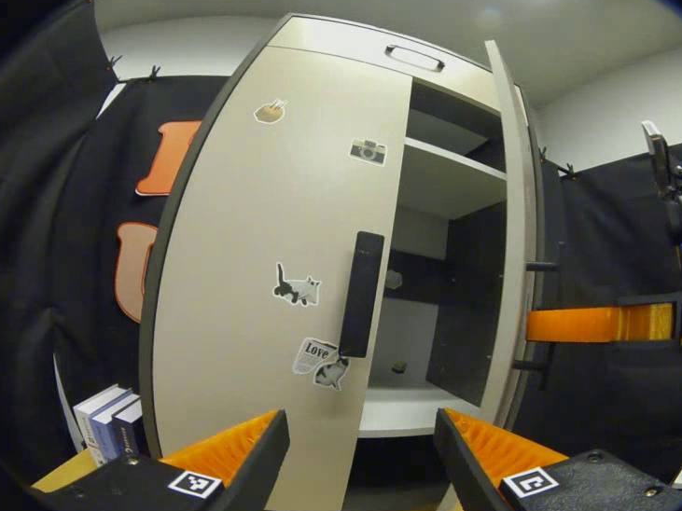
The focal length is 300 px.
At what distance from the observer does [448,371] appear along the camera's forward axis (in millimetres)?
574

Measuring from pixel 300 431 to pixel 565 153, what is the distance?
6.835ft

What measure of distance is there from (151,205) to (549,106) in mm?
2482

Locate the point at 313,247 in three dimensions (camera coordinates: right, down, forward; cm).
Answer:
(-3.2, -1.0, 33.4)

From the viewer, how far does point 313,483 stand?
11.09 inches

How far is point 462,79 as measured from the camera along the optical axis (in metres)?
0.454

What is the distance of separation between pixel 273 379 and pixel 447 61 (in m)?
0.694

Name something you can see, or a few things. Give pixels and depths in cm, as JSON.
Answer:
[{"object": "cabinet", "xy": [366, 45], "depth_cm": 42.1}, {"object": "shelf", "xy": [445, 175], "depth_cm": 46.6}]

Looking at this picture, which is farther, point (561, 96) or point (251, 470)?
point (561, 96)

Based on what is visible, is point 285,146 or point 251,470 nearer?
point 251,470

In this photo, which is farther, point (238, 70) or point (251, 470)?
point (238, 70)

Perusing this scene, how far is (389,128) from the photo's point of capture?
0.387 meters

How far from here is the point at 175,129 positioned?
801mm

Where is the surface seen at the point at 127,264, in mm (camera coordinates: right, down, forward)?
(-629, 21, 714)

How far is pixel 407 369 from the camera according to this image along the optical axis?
2.158 ft

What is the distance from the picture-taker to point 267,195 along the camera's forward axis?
33.1cm

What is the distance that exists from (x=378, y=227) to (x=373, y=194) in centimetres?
4.8

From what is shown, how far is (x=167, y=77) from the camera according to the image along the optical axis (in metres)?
0.856
